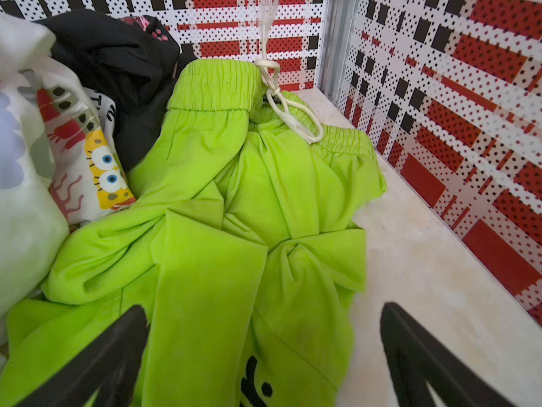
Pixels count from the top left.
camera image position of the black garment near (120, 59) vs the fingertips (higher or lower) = higher
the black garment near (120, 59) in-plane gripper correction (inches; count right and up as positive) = [-5.0, +2.9]
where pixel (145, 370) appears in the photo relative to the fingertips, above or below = below
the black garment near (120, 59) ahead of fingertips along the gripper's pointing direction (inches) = 7.2
